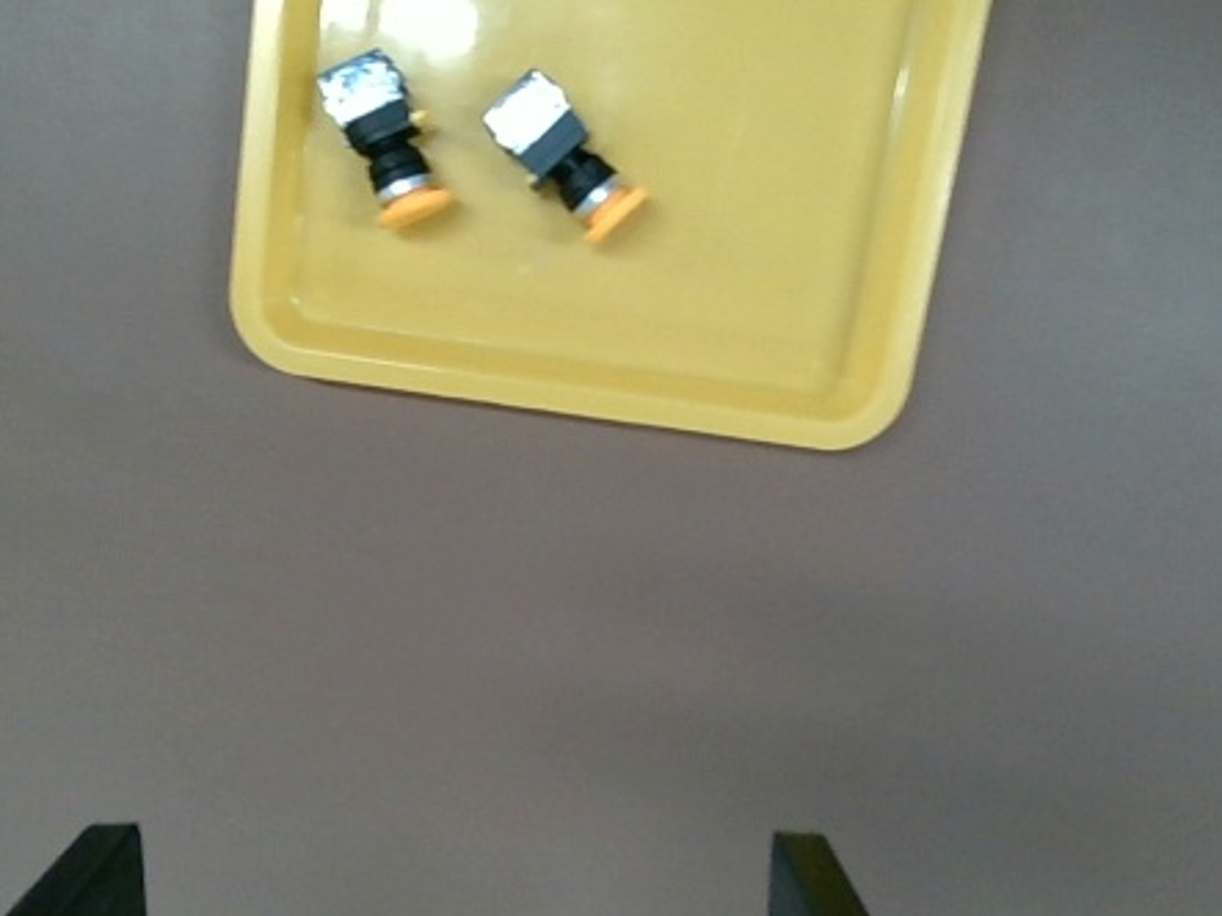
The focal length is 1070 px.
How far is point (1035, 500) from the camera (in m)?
0.56
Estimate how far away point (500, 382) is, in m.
0.54
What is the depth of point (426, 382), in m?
0.54
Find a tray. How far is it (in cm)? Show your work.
Position in the image: (759, 20)
Endpoints: (249, 70), (954, 171)
Apparent size = √((954 - 249)² + (171 - 70)²) = 712 px
Actual size ≈ 33.9 cm
Distance = focal length · actual size / apparent size = 1070 · 33.9 / 712 = 50.9 cm
